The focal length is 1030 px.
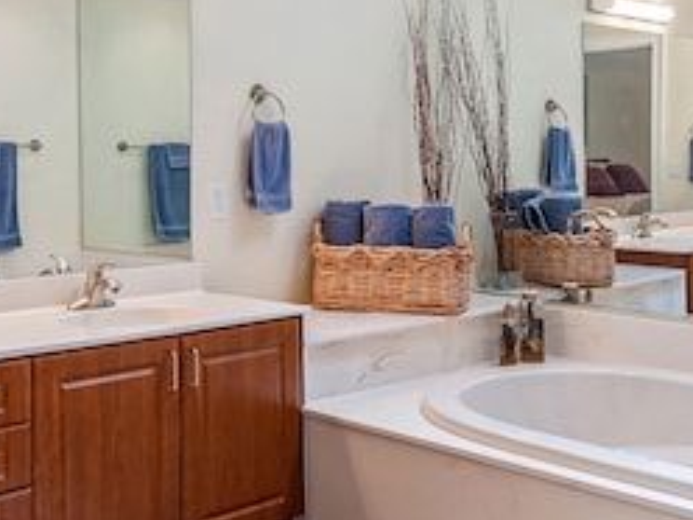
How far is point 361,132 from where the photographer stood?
13.0 ft

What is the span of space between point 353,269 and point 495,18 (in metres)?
1.17

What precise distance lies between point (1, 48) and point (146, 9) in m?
0.52

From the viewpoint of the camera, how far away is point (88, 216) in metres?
3.14

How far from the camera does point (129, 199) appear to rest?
3.26m

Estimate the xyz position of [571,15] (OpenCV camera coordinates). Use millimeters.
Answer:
(833, -910, 3820)

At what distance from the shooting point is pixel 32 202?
9.90 ft

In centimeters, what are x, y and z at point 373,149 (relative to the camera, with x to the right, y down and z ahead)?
(10, -43, 403)

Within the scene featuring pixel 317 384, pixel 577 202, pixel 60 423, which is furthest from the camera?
pixel 577 202

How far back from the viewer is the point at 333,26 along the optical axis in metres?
3.83

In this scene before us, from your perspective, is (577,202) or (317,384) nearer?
(317,384)

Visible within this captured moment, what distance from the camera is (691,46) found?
139 inches

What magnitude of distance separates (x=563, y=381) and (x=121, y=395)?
5.16 ft

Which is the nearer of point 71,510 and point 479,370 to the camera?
point 71,510

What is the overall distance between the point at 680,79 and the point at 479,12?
84 cm

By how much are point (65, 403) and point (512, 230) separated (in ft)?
6.73

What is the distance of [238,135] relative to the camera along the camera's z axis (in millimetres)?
3550

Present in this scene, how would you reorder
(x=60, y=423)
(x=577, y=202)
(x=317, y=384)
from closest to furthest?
(x=60, y=423), (x=317, y=384), (x=577, y=202)

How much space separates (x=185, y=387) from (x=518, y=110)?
1.83m

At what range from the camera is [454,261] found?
3.63 m

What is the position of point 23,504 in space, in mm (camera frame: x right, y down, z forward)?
(-776, 581, 2515)

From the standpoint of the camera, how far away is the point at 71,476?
8.56ft

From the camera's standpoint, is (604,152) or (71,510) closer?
(71,510)
